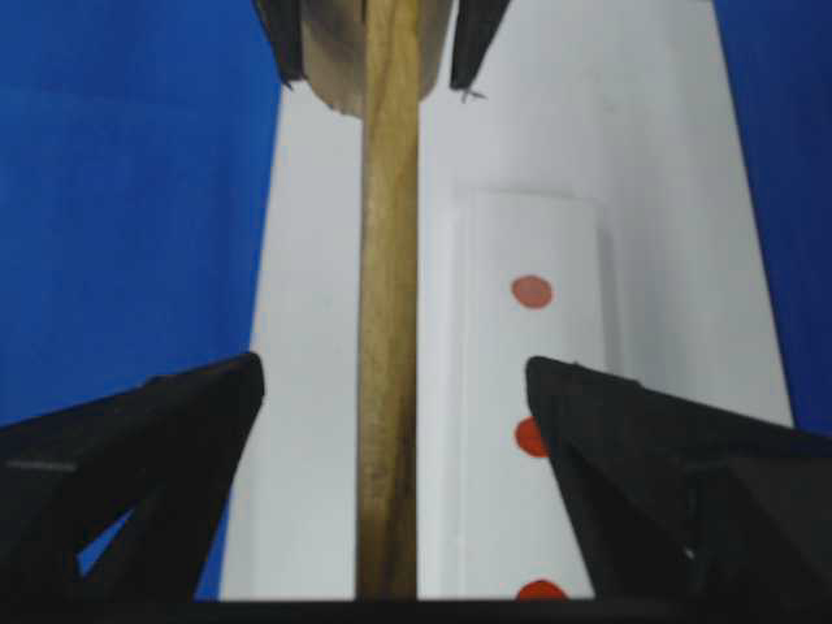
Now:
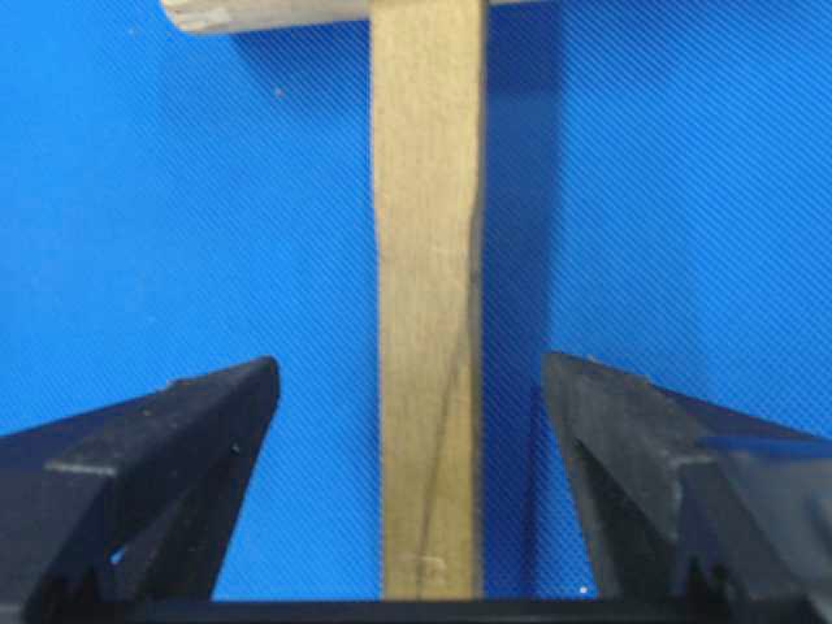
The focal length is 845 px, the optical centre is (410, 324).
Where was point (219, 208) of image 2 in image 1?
out of view
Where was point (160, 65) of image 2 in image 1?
out of view
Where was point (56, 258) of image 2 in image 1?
out of view
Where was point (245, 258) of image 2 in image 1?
out of view
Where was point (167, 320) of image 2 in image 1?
out of view
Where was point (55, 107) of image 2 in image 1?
out of view
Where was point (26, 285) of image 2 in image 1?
out of view
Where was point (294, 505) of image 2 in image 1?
out of view
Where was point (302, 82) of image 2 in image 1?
out of view
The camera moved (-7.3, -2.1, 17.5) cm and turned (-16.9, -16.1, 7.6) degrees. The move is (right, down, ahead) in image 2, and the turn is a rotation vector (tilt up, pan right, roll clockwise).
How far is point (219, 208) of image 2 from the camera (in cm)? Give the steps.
Same point in image 1: out of view, so can't triangulate
Estimated depth ≈ 19.5 cm
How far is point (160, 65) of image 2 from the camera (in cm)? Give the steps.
Same point in image 1: out of view, so can't triangulate
Estimated depth ≈ 19.9 cm
